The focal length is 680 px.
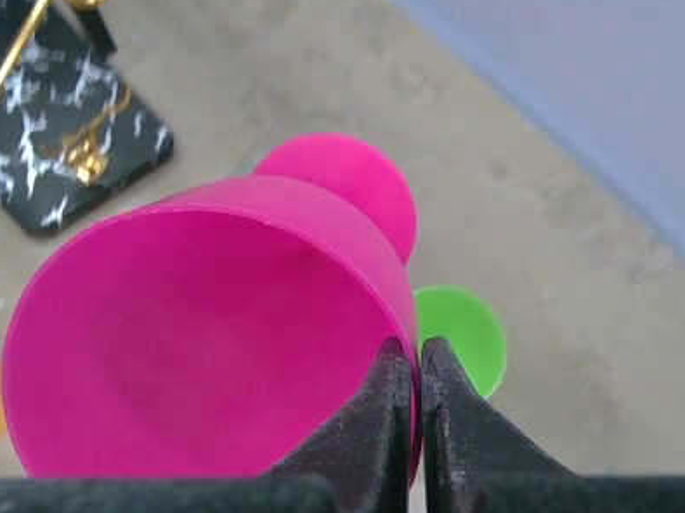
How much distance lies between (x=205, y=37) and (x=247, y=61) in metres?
0.044

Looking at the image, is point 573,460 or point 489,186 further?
point 489,186

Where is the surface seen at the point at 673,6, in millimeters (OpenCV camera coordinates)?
(280, -213, 548)

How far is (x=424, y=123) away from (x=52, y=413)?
0.575 m

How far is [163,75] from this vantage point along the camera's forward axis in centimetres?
63.6

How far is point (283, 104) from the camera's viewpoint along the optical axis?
65.3 cm

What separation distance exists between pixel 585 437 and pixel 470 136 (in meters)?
0.317

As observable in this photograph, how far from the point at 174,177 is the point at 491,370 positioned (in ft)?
1.069

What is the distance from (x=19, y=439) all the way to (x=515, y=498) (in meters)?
0.134

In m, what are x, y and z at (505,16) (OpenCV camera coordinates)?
(0.163, -0.240, 0.667)

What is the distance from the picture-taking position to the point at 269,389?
183 mm

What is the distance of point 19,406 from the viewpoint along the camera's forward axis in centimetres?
14.5

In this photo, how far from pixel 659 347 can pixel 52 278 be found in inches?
25.30

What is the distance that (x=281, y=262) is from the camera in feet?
0.594

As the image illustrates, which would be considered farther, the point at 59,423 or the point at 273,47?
the point at 273,47

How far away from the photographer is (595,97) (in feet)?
2.177

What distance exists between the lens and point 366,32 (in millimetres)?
703

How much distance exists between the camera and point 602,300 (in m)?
0.660

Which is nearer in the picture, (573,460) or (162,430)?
(162,430)

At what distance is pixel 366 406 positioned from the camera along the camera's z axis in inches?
3.93

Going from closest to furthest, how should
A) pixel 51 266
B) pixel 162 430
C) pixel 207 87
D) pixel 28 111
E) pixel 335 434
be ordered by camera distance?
pixel 335 434, pixel 51 266, pixel 162 430, pixel 28 111, pixel 207 87

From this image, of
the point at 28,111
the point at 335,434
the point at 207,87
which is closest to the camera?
the point at 335,434

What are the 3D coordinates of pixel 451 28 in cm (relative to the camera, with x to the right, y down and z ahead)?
(11.7, -24.3, 71.8)
